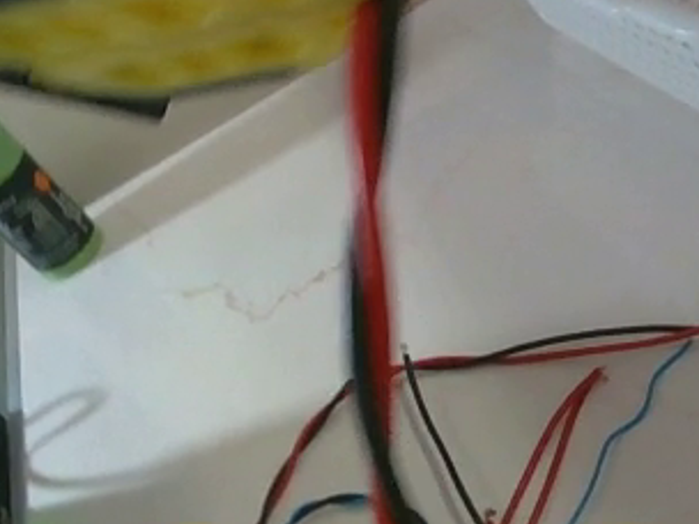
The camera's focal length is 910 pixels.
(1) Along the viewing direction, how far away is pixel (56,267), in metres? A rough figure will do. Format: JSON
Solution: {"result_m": 0.60}
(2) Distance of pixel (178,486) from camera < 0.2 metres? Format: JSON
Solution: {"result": false}
